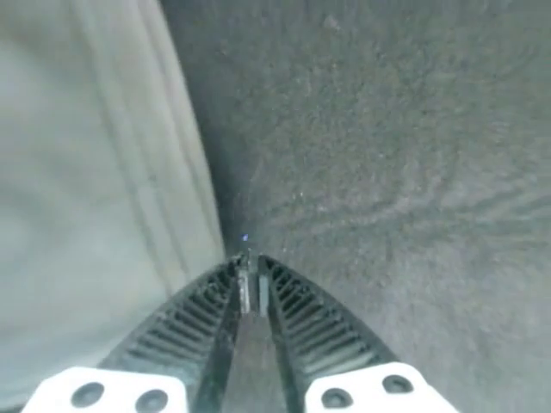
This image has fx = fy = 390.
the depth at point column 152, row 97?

13.0 cm

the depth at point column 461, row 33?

13.5 cm

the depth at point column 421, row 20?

13.5 cm

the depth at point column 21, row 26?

12.4 cm

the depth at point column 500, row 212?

14.4 cm

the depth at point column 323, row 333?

9.5 cm

